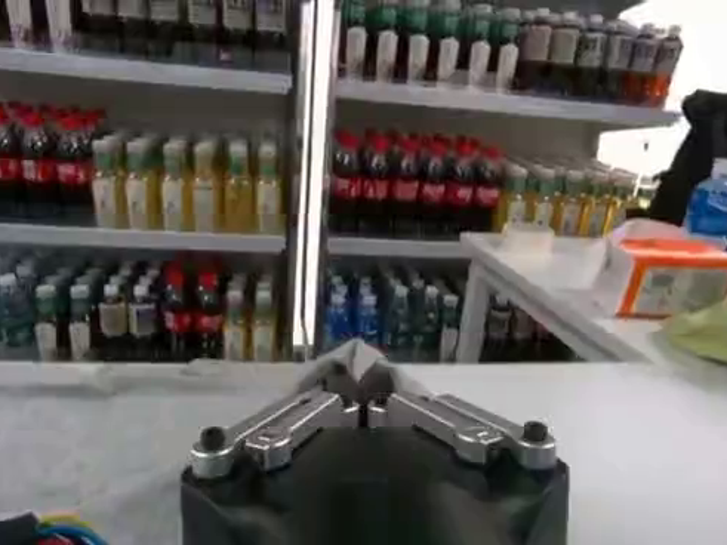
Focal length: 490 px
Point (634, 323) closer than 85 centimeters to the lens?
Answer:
yep
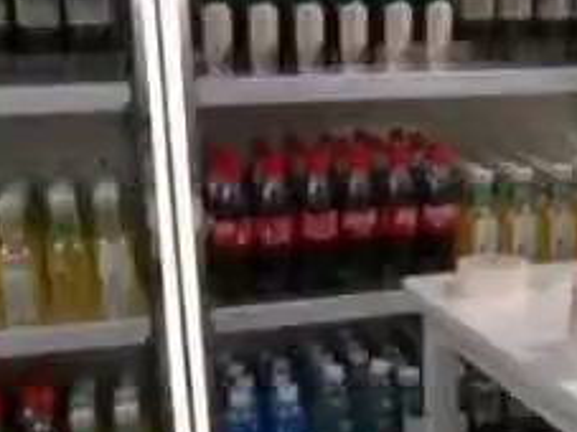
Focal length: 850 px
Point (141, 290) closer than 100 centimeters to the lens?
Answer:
nope
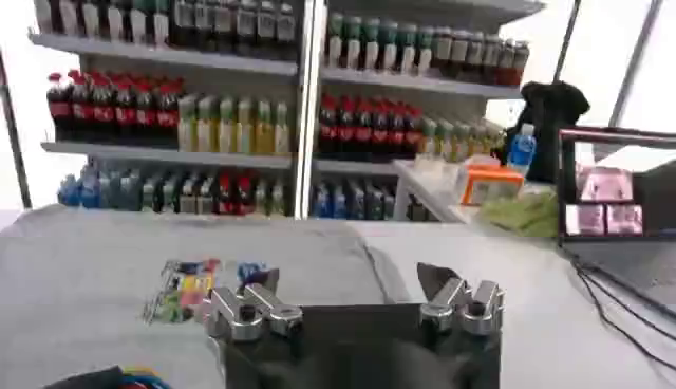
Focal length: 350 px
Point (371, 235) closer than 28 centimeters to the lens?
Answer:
nope
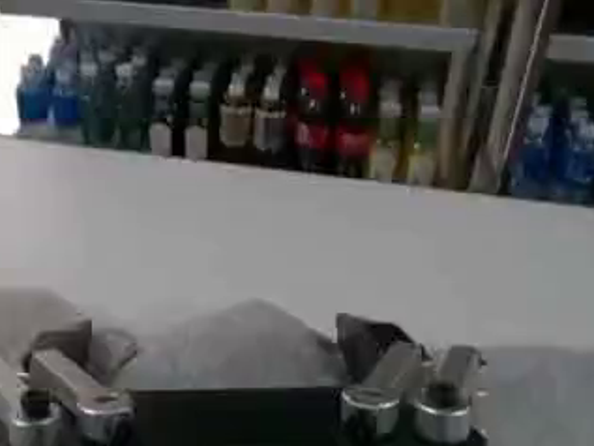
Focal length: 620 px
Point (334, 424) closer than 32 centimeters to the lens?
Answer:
yep
